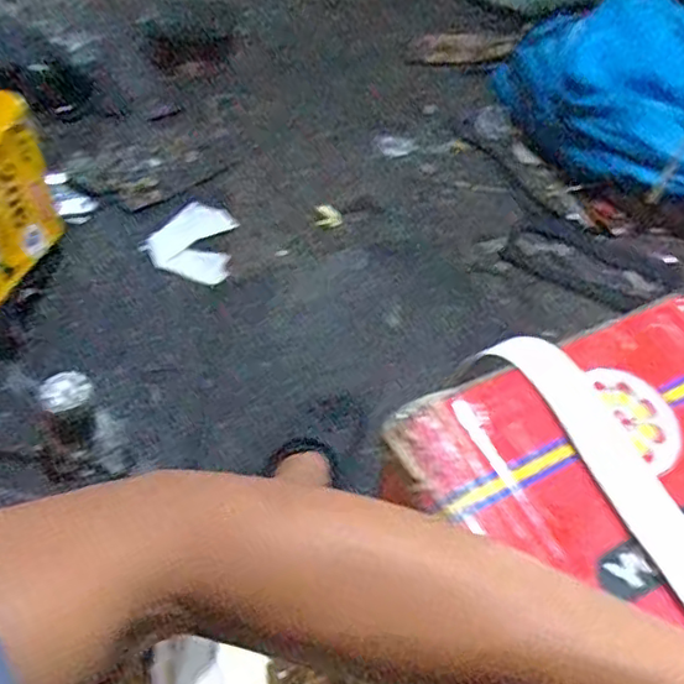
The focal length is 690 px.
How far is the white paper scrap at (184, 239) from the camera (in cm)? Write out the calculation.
Endpoints: (143, 246), (229, 269)
Real size ~ 14.5 cm
Apparent size = sqrt((229 - 143)**2 + (269 - 246)**2) = 89 px
Depth = focal length * real size / apparent size = 690 * 14.5 / 89 = 112.4 cm
